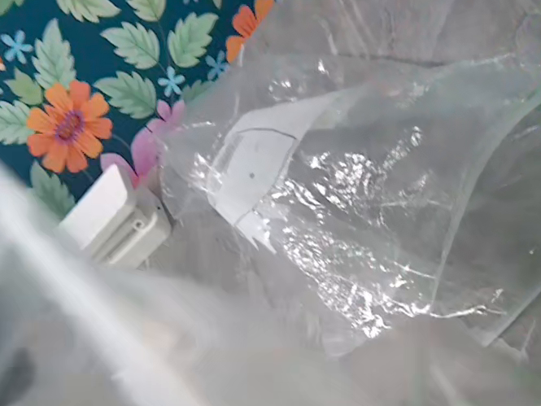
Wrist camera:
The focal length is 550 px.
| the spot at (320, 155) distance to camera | 0.38 m |
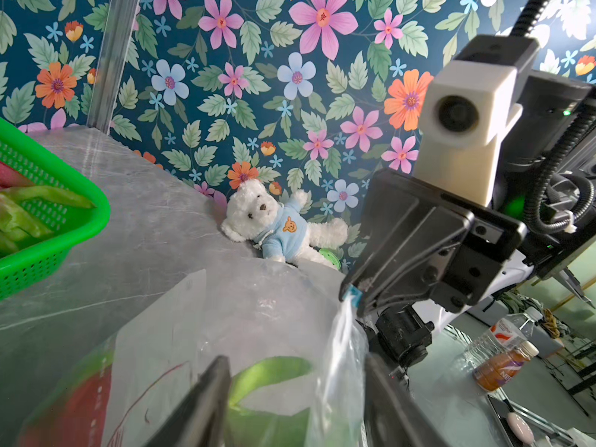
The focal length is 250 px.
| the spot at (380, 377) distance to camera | 0.08 m |
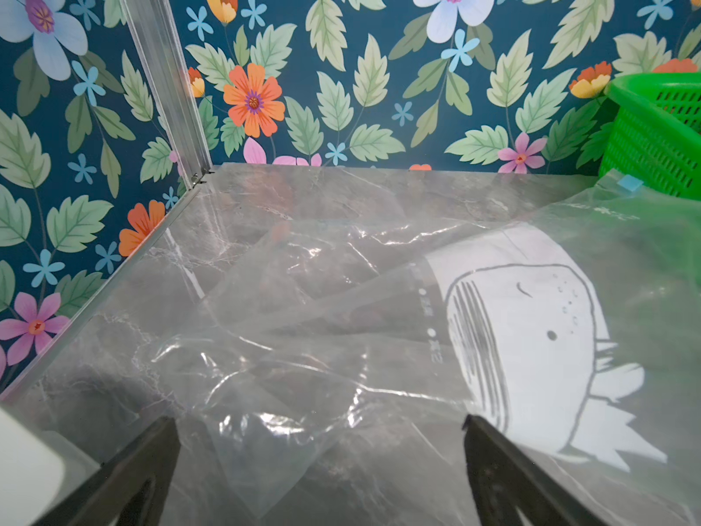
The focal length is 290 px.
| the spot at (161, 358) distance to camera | 0.20 m |
